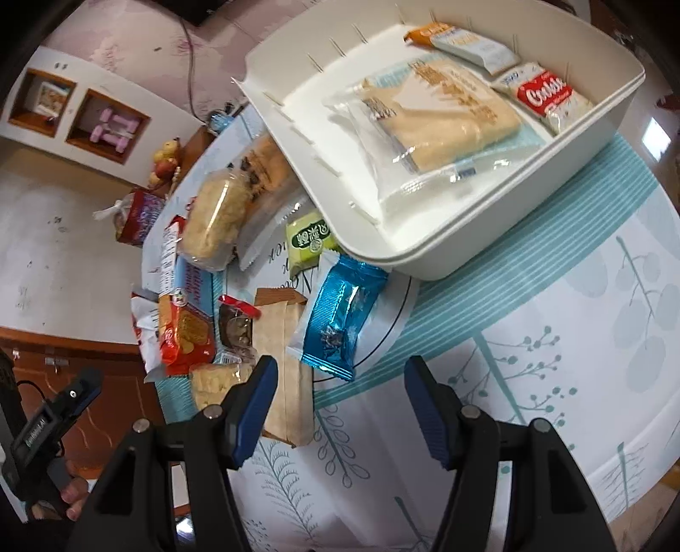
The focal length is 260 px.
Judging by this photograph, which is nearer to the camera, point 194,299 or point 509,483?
point 509,483

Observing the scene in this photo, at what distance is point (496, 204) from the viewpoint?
76mm

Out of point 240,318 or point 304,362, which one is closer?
point 304,362

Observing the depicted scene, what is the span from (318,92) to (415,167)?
0.19 m

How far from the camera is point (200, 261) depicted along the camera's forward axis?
0.613 ft

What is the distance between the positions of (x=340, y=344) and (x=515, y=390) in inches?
4.52

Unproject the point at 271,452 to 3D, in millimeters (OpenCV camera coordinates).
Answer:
(-64, 146, 199)

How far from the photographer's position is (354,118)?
175 millimetres

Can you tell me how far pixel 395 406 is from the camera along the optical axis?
155 millimetres

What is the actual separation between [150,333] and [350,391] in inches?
8.52

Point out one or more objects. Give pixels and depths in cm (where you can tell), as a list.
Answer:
- tan paper packet [283, 361]
- clear-wrapped rice cake [216, 221]
- blue foil packet [340, 316]: 16.3 cm
- green packet [310, 240]: 18.8 cm
- white bin [425, 250]: 8.0 cm
- red cookie pack [548, 95]

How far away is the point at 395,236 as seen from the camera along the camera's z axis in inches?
6.66

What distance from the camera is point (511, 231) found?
0.13m

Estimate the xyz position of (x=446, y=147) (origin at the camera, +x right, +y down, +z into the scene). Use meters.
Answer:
(0.066, -0.091, 0.134)

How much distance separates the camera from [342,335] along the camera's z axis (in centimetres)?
16.3

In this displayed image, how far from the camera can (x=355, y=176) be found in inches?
7.66

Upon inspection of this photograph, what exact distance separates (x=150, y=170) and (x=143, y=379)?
1506 millimetres
